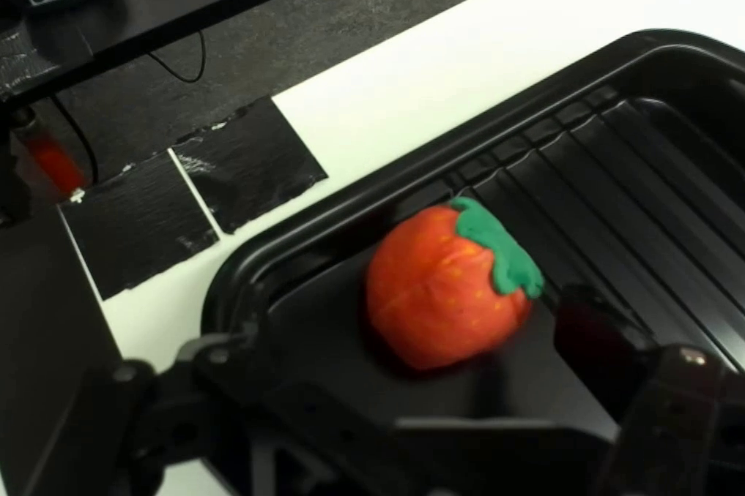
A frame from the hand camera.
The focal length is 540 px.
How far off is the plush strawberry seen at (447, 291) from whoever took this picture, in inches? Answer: ~6.3 inches
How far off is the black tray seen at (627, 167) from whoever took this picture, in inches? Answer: ~8.8 inches
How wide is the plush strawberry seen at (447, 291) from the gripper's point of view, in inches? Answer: ~2.1 inches
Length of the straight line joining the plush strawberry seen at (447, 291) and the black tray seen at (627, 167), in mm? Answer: ~119 millimetres
